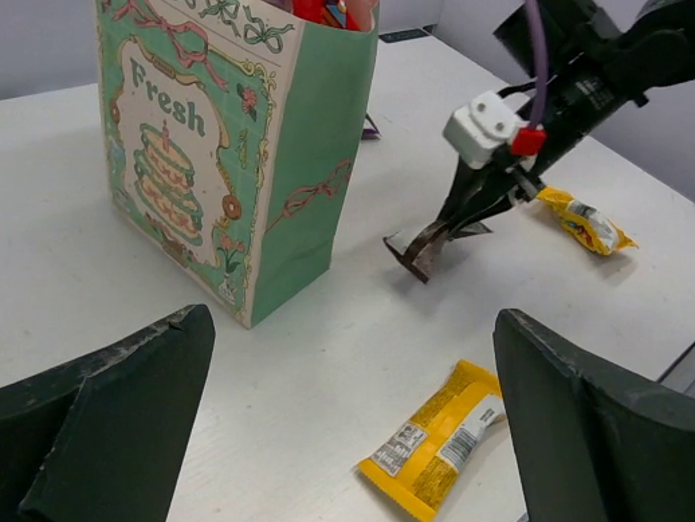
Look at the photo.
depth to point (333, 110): 35.5 cm
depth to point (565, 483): 9.3 cm
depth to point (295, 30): 29.4 cm
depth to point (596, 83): 40.2 cm
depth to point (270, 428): 41.1 cm
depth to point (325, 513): 37.3 cm
